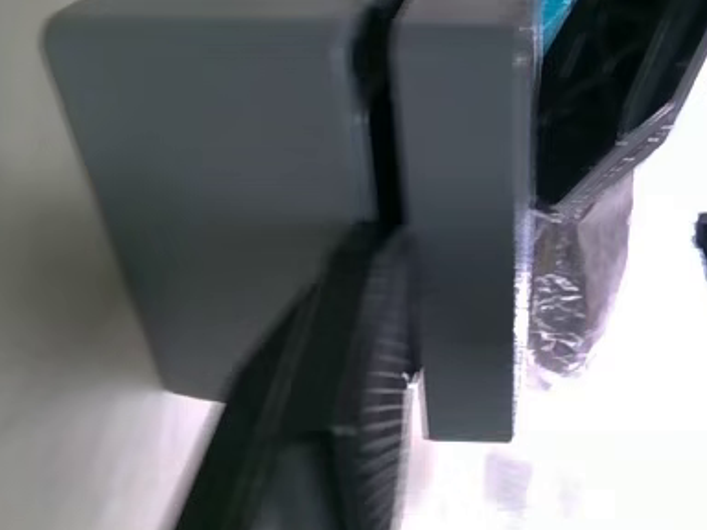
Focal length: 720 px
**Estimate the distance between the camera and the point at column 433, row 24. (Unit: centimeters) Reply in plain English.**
Maybe 8 centimeters.

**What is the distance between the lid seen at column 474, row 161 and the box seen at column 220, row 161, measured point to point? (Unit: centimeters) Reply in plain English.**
Straight line: 3 centimeters.

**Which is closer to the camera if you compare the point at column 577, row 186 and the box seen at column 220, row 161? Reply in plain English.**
Closer: the box seen at column 220, row 161

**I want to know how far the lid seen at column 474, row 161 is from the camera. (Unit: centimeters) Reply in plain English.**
Estimated at 8 centimeters.

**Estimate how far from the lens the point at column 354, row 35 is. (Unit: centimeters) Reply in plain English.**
8 centimeters or so.

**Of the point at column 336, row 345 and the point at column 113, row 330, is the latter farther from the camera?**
Yes.

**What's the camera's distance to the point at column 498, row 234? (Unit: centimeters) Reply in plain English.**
It's about 9 centimeters away.

